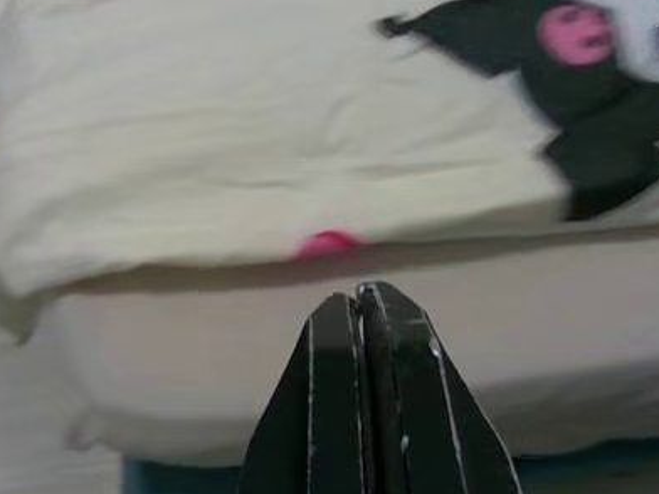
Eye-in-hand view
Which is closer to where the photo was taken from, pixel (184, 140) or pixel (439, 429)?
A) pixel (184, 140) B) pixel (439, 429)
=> B)
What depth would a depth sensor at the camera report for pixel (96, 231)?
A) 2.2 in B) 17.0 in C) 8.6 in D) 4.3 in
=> B)
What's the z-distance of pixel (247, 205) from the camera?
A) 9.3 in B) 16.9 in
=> B)
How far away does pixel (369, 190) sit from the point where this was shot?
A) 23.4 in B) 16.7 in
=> B)
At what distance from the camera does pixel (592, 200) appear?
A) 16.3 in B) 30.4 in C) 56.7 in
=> A)
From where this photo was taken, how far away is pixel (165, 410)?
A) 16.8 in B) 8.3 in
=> A)
